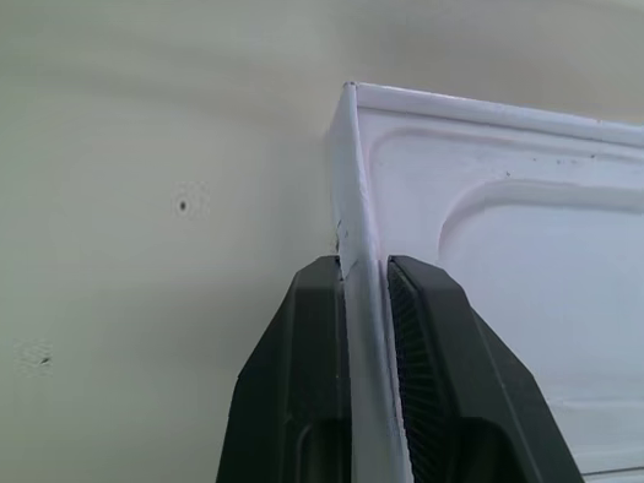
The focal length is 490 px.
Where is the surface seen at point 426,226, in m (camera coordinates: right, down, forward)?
(0.024, -0.004, 0.111)

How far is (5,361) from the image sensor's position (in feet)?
0.307

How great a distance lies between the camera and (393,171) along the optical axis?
114mm

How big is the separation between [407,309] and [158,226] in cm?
6.5

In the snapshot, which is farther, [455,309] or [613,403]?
[613,403]

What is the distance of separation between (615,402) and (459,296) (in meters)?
0.058

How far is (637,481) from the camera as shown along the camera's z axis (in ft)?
0.317

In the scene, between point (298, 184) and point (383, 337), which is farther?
point (298, 184)

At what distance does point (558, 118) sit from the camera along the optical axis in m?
0.129

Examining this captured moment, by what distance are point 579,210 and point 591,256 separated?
1.3 cm

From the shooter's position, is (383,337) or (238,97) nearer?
(383,337)

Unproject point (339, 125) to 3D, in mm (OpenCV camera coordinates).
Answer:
(4, -28, 116)

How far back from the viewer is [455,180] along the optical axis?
117 mm

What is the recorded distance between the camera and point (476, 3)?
18.8 centimetres

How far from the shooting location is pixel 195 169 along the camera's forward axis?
0.395 ft

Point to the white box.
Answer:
(523, 315)

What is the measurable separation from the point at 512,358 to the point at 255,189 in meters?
0.074

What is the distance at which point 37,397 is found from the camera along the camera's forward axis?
0.301 ft
